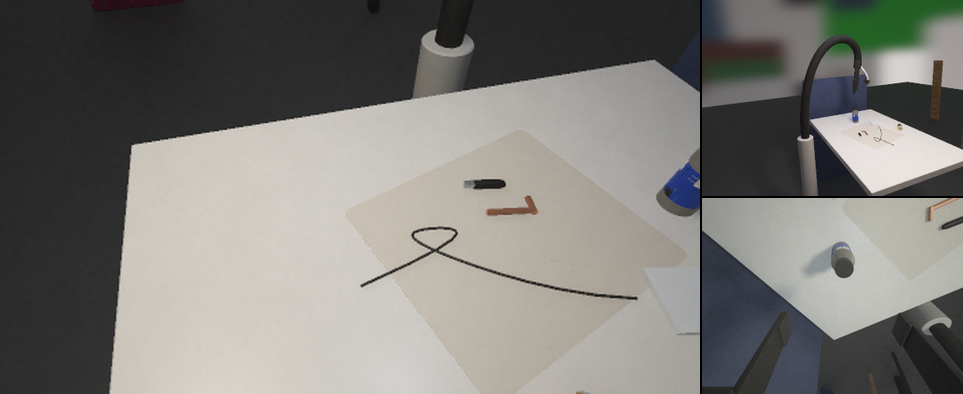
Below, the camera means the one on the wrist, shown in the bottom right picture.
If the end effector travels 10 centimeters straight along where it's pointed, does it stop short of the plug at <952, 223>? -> yes
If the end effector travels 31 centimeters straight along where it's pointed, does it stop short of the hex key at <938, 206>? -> no
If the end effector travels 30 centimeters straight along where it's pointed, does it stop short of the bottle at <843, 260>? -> no
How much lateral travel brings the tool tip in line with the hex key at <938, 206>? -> right 0.187 meters
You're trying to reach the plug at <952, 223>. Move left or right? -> right
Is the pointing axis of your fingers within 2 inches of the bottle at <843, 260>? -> yes
